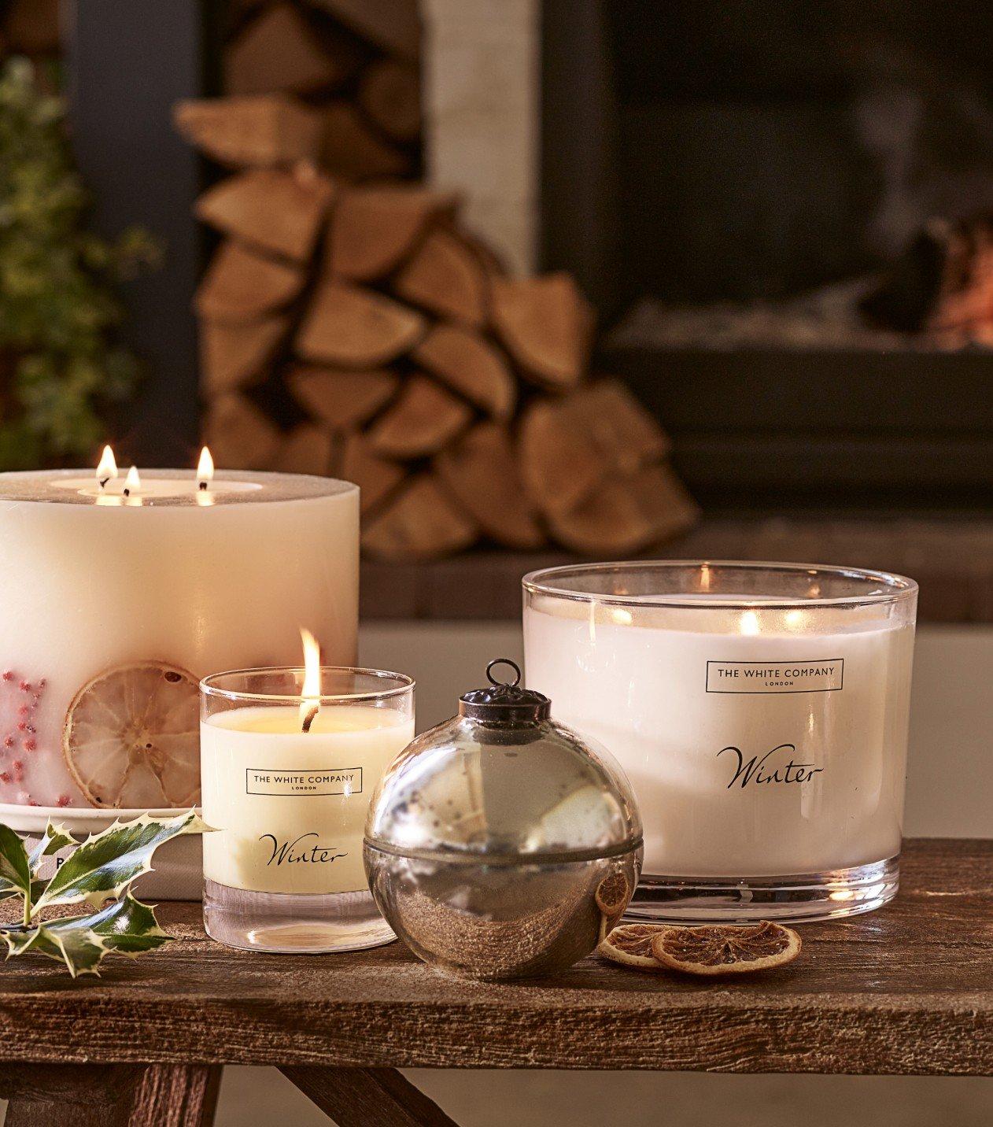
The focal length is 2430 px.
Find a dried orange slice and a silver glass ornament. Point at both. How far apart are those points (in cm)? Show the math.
Dried orange slice: at (135, 737), depth ≈ 89.0 cm
Silver glass ornament: at (502, 840), depth ≈ 78.2 cm
Difference in the image plane ≈ 13.6 cm
Depth difference = 89.0 − 78.2 = 10.8 cm
Straight-line distance = √(difference in the image plane² + depth difference²) = √(13.6² + 10.8²) = 17.4 cm
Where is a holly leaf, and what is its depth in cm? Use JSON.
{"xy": [112, 860], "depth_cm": 84.2}
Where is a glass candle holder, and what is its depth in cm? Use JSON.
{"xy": [740, 724], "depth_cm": 85.9}
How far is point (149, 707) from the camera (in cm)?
88.9
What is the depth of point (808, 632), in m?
0.867
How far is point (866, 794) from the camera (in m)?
0.882
